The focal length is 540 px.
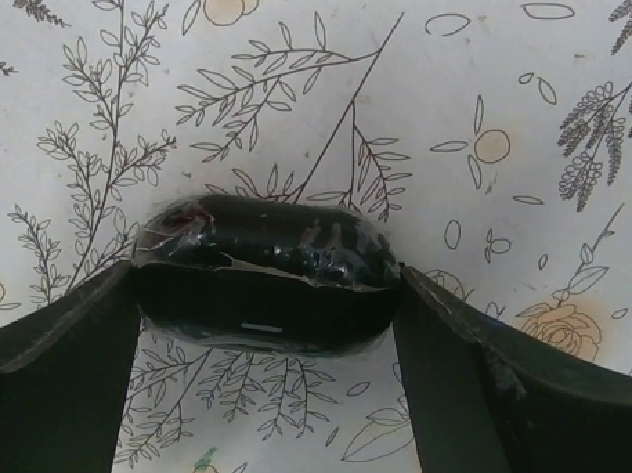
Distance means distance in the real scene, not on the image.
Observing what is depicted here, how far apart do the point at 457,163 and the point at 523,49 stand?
1.27 inches

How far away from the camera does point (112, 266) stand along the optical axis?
138 mm

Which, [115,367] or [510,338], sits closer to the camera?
[510,338]

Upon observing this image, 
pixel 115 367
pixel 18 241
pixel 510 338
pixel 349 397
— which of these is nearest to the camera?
pixel 510 338

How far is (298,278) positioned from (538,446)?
62 mm

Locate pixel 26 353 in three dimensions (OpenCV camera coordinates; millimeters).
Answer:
(-45, 18, 82)

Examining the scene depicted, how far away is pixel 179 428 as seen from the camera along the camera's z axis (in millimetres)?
167

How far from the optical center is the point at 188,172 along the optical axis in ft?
0.46

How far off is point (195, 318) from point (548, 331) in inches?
4.06

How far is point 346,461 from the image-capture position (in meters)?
0.18

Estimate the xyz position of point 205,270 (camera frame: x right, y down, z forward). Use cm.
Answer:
(-2.5, 0.8, 12.3)

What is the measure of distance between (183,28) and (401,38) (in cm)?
5.4

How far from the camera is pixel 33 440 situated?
81 mm

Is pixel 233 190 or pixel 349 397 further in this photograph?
pixel 349 397

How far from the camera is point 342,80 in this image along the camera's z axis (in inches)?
5.32

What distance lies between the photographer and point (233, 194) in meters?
0.14

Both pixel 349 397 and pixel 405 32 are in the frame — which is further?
pixel 349 397

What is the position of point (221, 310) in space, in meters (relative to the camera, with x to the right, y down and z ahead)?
(-0.022, 0.017, 0.126)

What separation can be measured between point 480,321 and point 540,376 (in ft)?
0.09

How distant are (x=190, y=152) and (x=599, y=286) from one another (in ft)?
0.40

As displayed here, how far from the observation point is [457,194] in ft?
0.48

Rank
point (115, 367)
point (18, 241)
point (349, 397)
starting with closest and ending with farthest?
1. point (115, 367)
2. point (18, 241)
3. point (349, 397)

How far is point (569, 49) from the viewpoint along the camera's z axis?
13.7cm
